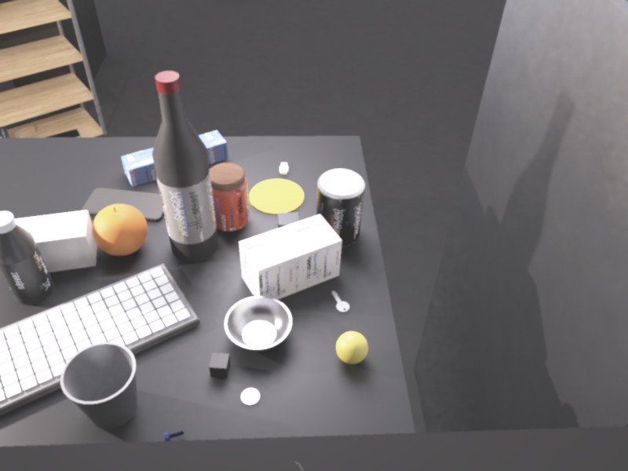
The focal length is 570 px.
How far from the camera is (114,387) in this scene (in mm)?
738

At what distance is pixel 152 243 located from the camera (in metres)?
0.94

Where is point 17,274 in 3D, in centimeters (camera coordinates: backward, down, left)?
(-79.3, 5.4, 41.1)

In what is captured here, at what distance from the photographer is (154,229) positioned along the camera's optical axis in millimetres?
962

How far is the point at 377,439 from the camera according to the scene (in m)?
0.23

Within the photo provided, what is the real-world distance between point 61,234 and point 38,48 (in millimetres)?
2027

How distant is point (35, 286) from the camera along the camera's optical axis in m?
0.82

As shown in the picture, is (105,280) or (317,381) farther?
(105,280)

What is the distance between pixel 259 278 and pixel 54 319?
292mm

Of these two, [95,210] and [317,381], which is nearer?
[317,381]

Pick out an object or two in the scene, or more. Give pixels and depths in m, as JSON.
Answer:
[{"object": "key", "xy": [341, 304], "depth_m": 0.850}, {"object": "jar", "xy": [229, 196], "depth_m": 0.905}, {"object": "box", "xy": [290, 257], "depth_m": 0.813}, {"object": "coaster", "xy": [276, 196], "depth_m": 1.026}]

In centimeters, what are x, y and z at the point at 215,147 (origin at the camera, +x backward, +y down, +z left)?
(-108.1, -16.7, 18.6)

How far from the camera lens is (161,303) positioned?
0.82 m

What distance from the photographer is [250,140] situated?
116.0cm

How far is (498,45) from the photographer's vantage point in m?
1.06

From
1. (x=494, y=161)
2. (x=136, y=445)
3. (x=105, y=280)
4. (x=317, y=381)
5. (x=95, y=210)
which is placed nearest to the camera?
(x=136, y=445)

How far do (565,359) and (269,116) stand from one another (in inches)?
88.82

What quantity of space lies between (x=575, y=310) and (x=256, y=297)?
17.51 inches
